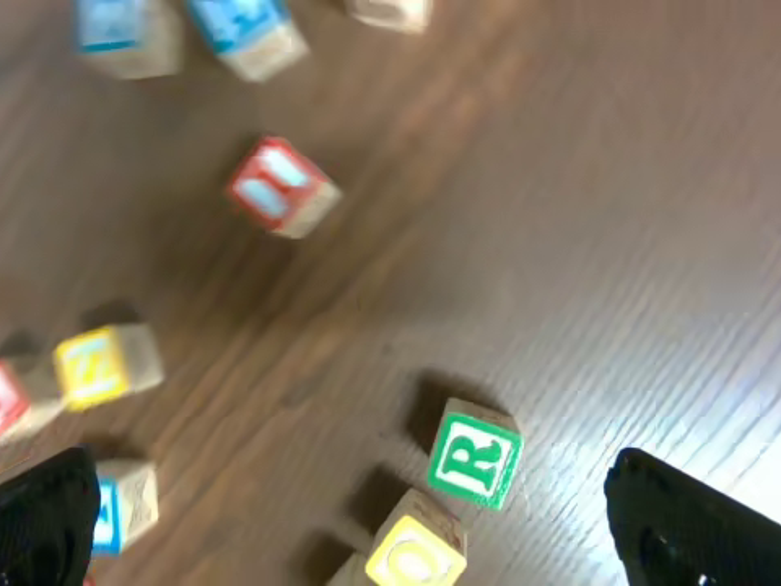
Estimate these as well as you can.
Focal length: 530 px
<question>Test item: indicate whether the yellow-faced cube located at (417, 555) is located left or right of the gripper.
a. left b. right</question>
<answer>b.</answer>
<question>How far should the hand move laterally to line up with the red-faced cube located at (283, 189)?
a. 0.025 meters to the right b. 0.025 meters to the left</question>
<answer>b.</answer>
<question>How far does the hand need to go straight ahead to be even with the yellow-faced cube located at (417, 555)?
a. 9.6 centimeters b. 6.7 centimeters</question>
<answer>b.</answer>
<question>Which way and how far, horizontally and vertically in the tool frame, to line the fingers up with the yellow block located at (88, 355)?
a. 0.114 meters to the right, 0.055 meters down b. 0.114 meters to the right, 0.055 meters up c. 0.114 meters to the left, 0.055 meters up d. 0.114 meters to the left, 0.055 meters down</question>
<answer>d.</answer>
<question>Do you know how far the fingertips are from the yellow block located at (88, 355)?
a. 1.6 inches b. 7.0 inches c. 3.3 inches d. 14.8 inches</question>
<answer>b.</answer>
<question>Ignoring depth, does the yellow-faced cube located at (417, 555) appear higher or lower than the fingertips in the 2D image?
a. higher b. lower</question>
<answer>b.</answer>
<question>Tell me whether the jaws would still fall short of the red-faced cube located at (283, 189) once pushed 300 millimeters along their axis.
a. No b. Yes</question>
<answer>a.</answer>
